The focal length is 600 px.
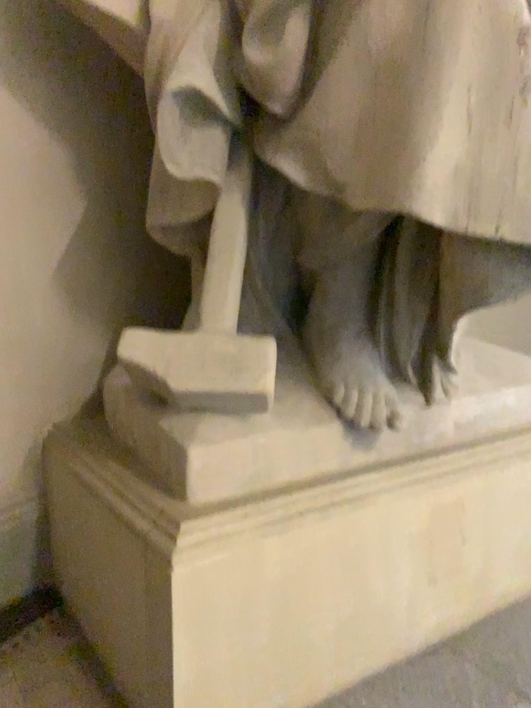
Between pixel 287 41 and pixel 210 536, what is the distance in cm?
103

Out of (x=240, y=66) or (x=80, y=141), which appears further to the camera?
(x=80, y=141)

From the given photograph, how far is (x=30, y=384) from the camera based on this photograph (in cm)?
186

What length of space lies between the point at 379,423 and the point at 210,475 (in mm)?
429

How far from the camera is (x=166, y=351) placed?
128 cm

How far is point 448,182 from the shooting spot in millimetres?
1057

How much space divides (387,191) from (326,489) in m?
0.67

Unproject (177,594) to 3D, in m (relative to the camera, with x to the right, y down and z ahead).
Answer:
(-0.17, 0.47, 1.15)

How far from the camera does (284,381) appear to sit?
4.98 feet

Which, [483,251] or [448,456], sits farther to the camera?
[448,456]

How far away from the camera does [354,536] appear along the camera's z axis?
54.7 inches

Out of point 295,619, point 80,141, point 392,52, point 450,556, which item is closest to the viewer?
point 392,52

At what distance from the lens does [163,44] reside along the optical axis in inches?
58.3

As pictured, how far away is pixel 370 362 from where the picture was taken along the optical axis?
1511mm

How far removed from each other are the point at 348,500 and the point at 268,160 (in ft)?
2.71

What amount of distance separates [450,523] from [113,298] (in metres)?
1.31

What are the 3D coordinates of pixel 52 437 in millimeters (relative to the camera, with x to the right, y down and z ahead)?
(-672, 267, 1870)

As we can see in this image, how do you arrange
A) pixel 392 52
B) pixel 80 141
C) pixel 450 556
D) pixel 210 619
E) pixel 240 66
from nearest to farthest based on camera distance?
pixel 392 52
pixel 210 619
pixel 240 66
pixel 450 556
pixel 80 141

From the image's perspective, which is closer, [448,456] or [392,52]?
[392,52]

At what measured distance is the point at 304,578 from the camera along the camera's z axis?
132 centimetres

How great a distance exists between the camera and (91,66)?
6.38ft

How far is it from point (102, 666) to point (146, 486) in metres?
0.53

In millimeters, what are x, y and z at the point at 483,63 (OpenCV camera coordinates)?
(378, -501, 1035)
